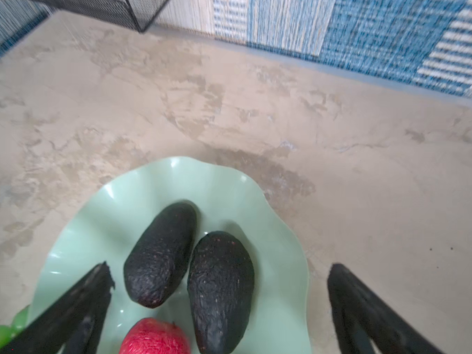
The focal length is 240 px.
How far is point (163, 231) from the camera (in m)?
0.230
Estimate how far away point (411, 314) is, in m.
0.217
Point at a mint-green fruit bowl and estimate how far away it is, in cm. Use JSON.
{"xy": [101, 235], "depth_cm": 24.3}
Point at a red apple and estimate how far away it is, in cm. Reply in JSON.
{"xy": [154, 339], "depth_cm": 18.4}
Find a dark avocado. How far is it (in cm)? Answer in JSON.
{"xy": [221, 276], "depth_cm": 20.3}
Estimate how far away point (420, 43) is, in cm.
32.7
